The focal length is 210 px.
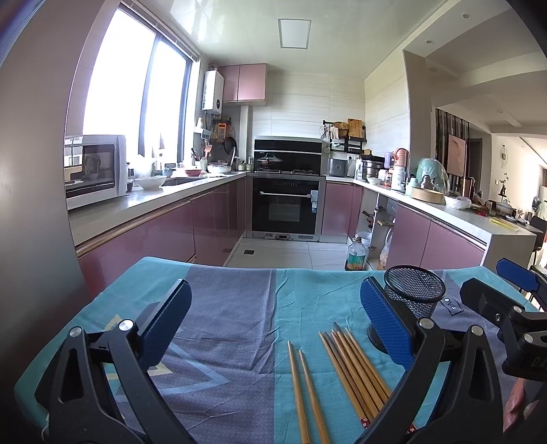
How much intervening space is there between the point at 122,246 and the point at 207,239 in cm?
79.8

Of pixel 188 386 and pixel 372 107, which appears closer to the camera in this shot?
pixel 188 386

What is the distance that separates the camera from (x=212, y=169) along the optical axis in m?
1.966

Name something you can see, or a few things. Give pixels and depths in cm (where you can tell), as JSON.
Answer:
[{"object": "mesh cup", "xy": [412, 301]}, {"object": "oven", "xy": [285, 208], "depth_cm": 245.1}]

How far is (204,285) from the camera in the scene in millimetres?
348

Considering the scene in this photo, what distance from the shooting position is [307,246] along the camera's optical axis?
240.1cm

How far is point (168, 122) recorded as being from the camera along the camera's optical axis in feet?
5.838

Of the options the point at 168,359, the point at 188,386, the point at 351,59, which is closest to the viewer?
the point at 188,386

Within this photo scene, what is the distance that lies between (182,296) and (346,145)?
9.795 ft

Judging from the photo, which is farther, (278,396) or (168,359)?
(168,359)

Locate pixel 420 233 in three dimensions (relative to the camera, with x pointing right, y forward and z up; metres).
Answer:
(0.808, 0.970, -0.068)

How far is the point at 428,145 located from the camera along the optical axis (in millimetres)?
1480

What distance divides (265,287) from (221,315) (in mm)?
100

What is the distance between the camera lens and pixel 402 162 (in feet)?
5.139

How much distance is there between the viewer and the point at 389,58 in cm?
152.7

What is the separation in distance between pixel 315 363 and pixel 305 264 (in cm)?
180.2

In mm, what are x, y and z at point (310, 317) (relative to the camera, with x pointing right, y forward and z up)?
(54, 289, -146)

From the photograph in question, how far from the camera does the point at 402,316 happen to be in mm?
71
